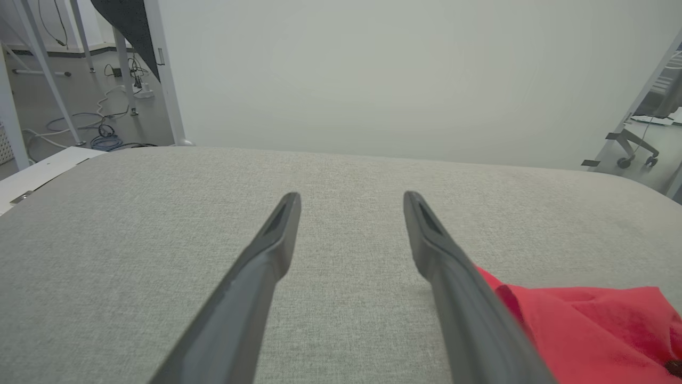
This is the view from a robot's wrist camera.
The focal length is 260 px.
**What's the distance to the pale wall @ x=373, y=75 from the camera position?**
Roughly 58.8 cm

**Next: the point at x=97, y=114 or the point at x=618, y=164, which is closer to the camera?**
The point at x=97, y=114

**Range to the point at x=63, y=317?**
Roughly 17.5 cm

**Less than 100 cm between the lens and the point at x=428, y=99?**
Yes

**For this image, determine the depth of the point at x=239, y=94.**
Roughly 59.7 cm

